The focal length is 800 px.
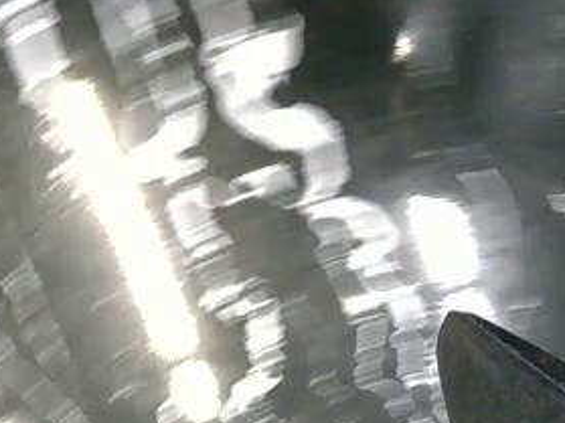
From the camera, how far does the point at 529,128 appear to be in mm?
275

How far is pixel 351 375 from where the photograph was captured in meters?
0.308

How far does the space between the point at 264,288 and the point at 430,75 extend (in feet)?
0.320

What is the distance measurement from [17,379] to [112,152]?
0.108m

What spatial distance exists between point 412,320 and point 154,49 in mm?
136

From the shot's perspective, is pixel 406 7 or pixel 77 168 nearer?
pixel 406 7

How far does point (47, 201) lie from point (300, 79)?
4.16 inches

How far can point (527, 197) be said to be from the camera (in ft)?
0.927

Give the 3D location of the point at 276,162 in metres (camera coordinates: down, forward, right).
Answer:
(-0.017, 0.285, -0.003)

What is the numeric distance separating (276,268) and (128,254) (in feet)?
0.186

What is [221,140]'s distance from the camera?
28.4 cm

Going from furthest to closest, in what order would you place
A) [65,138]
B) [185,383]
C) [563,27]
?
[185,383] → [65,138] → [563,27]

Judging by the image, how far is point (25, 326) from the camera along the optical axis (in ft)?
1.026

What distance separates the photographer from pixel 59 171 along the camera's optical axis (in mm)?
292

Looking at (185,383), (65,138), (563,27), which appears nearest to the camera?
(563,27)

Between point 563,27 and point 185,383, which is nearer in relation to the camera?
point 563,27

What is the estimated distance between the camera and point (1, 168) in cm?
29.4

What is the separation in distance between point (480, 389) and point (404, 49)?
0.540 ft

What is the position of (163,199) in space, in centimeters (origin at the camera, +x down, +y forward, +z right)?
(-0.4, 29.2, -4.5)

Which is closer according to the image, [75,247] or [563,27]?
[563,27]

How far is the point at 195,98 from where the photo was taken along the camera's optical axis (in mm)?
280

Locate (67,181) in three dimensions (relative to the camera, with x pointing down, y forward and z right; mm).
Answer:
(-11, 293, -81)

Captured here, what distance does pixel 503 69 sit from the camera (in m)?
0.270
